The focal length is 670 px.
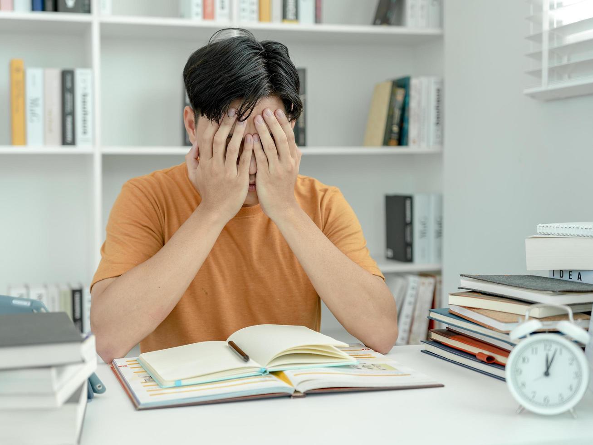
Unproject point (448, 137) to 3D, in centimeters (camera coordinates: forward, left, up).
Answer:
(227, -51, 29)

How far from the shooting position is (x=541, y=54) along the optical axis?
166 centimetres

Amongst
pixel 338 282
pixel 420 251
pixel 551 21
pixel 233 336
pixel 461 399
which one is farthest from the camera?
pixel 420 251

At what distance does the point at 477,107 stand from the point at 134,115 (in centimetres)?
113

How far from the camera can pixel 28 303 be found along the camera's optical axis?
817 millimetres

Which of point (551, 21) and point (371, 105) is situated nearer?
point (551, 21)

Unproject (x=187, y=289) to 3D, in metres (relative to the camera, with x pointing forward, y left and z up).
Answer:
(1.36, 0.22, -0.14)

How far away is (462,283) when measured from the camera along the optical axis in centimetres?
102

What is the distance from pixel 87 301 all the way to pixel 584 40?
155cm

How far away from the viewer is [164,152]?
2.09 meters

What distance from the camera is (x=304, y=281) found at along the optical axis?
140 cm

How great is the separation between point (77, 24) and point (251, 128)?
108cm

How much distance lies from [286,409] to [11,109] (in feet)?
5.26

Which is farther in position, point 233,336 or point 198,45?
point 198,45

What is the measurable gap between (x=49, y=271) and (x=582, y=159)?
1674 millimetres

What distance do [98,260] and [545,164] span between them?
51.3 inches

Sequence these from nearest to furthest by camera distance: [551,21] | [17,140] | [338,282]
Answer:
[338,282] < [551,21] < [17,140]

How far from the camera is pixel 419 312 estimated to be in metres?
2.32

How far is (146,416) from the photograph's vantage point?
0.76m

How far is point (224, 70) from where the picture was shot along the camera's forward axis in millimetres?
1208

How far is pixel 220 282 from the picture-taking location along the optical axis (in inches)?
53.8

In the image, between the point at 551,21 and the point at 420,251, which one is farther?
the point at 420,251

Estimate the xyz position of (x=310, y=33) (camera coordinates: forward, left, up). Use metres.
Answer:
(2.26, -0.05, 0.64)
